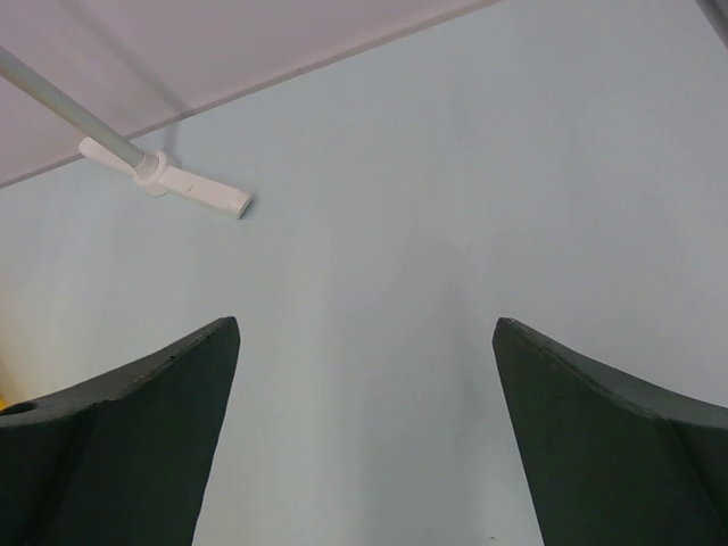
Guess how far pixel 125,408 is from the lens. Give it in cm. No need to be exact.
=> It's roughly 8 centimetres from the lens.
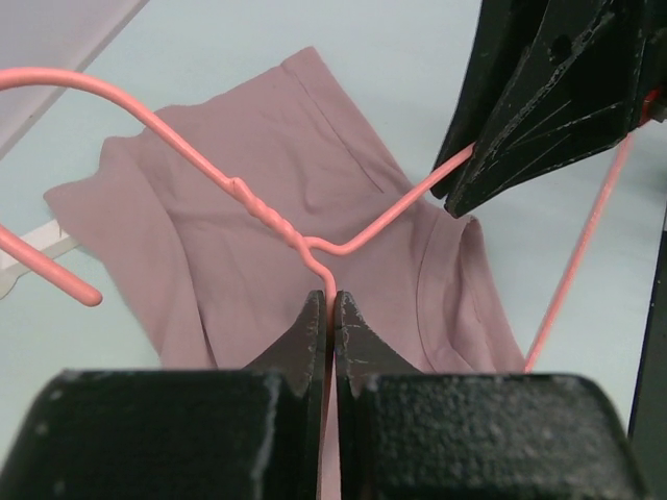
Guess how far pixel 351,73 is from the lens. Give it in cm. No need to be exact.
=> It's roughly 49 centimetres from the lens.
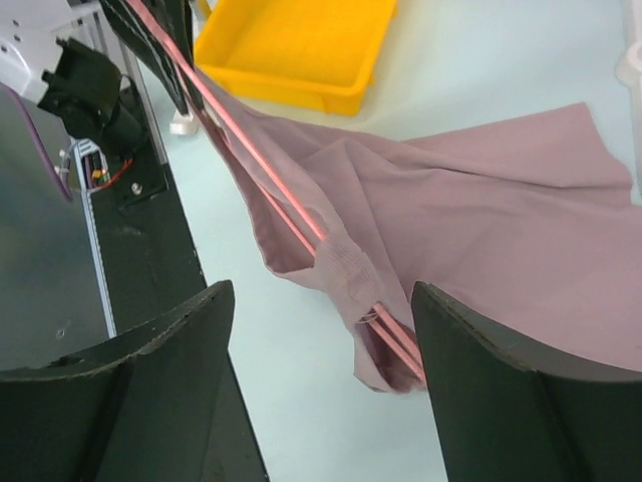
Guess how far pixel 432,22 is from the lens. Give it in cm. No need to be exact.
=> It's roughly 56 centimetres from the lens.
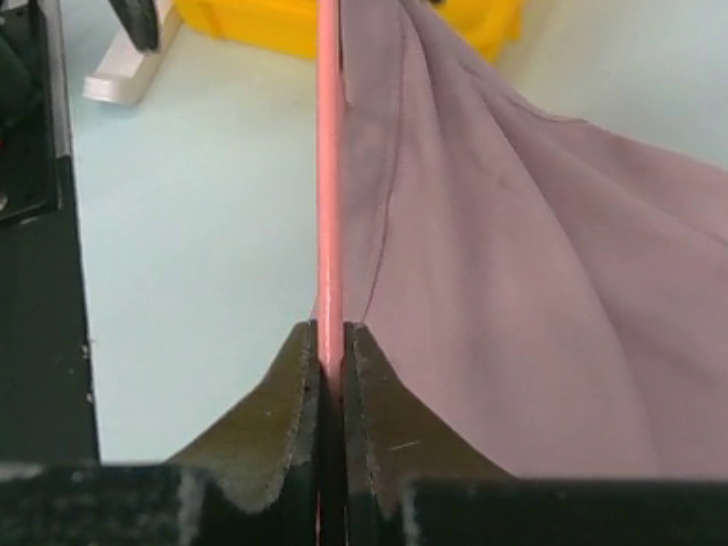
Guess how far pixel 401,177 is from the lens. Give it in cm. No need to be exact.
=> It's roughly 41 centimetres from the lens.
